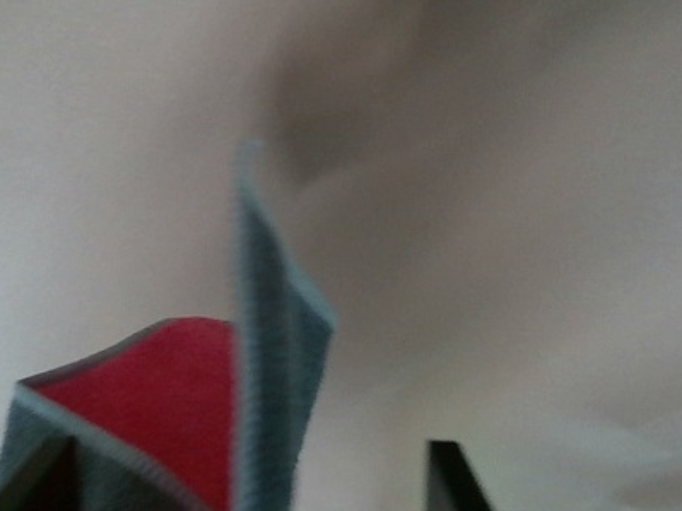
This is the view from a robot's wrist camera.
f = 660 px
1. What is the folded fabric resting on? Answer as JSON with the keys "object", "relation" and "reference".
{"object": "folded fabric", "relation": "on", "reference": "pale surface"}
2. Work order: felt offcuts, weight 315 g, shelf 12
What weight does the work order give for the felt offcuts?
The work order gives a weight of 315 g.
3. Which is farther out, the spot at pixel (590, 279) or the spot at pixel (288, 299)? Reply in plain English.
Checking the spot at pixel (590, 279) against the spot at pixel (288, 299), the farther from the camera turns out to be the spot at pixel (590, 279).
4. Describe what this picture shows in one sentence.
A close-up, slightly blurry view of folded blue-green and red fabric on a pale surface, with dark gripper tips at the bottom edge.
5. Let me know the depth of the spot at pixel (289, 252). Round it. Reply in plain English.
The spot at pixel (289, 252) appears at a camera distance of 42 cm.
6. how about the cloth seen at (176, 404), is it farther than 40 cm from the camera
no
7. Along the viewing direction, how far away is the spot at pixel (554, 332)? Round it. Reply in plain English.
From the viewpoint of this photo, the spot at pixel (554, 332) is 46 cm away.
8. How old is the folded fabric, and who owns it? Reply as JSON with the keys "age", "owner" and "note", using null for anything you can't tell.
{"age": null, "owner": null, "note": "The photo does not show how old the fabric is or who owns it."}
